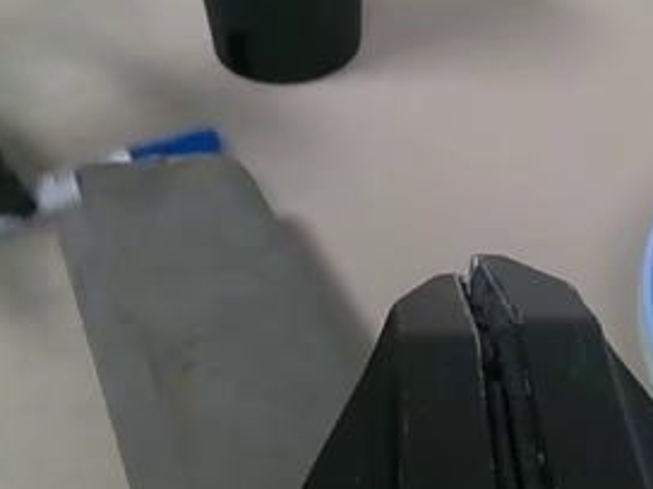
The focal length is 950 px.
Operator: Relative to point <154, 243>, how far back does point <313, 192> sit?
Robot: approximately 59 millimeters
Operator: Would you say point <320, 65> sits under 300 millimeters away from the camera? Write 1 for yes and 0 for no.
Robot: 0
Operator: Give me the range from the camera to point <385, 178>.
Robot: approximately 326 millimeters
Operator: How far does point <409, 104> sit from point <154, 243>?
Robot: approximately 135 millimeters
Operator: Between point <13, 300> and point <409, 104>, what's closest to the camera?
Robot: point <13, 300>
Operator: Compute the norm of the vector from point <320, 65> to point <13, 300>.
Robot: approximately 152 millimeters
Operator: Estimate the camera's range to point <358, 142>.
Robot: approximately 343 millimeters
